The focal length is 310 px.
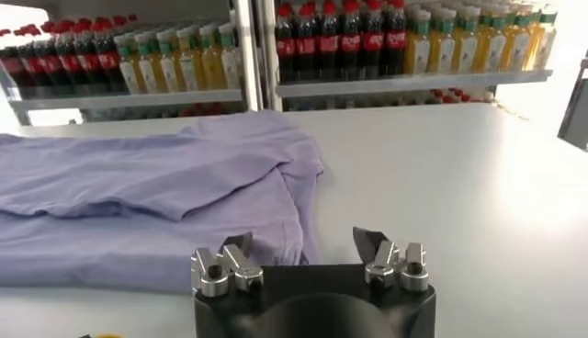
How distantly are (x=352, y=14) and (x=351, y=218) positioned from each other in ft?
2.80

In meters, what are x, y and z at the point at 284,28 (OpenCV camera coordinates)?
(-0.041, -0.455, 0.955)

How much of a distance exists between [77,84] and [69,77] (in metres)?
0.04

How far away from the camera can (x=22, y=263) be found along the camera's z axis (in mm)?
242

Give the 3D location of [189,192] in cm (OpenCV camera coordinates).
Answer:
(-11.4, 2.1, 32.2)

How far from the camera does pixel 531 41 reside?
0.92 metres

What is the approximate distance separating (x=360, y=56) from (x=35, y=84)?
1171mm

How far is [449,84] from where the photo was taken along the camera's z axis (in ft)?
3.21

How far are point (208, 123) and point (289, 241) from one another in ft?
1.04

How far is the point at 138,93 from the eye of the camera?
3.538 feet

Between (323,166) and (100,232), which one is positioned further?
(323,166)

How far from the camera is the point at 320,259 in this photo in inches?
9.48

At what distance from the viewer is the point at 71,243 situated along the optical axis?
269mm

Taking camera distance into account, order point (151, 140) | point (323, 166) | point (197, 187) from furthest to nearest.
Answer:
point (151, 140), point (323, 166), point (197, 187)

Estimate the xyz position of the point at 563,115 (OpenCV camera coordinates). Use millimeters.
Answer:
(824, -177, 934)

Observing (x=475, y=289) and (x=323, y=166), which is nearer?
(x=475, y=289)

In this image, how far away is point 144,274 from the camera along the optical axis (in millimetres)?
230

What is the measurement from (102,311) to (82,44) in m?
1.14

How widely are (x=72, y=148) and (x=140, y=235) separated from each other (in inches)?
11.25

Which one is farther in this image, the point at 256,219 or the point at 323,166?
the point at 323,166

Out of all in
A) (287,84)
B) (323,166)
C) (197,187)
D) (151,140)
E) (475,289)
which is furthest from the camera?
(287,84)

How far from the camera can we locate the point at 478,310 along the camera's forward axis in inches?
7.61

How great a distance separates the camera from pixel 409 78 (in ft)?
3.20
